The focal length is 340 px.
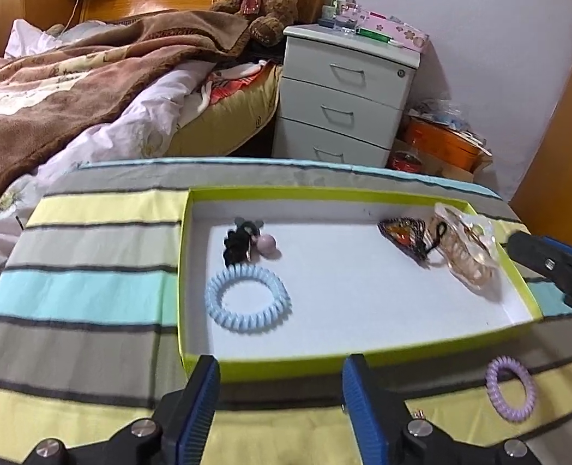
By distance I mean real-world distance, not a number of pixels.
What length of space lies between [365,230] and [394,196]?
0.143 ft

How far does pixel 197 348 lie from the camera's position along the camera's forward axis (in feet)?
0.61

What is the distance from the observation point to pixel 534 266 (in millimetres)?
157

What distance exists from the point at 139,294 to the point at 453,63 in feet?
4.60

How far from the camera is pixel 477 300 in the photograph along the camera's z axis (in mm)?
257

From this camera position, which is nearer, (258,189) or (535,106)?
(258,189)

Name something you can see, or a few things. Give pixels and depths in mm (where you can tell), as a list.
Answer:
- shallow green-rimmed box (274,369): 169 mm
- orange butterfly clip (408,237): 285 mm
- brown blanket (12,119): 487 mm
- pink bead (268,244): 251 mm
- striped table (67,338): 179 mm
- light blue spiral hair tie (248,298)

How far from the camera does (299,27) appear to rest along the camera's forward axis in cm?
91.8

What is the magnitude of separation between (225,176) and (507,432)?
33.9 centimetres

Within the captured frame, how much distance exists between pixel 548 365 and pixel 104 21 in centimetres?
222.2

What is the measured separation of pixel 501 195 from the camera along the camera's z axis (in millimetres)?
1327

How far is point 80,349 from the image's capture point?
0.577ft

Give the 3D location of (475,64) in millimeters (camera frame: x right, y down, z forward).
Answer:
(758, -705, 1080)

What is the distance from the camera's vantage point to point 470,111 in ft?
3.91

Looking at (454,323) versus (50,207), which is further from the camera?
(50,207)

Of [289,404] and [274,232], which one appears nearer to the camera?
[289,404]

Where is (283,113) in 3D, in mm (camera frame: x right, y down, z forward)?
(-6, -390, 1048)

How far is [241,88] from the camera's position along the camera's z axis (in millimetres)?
901
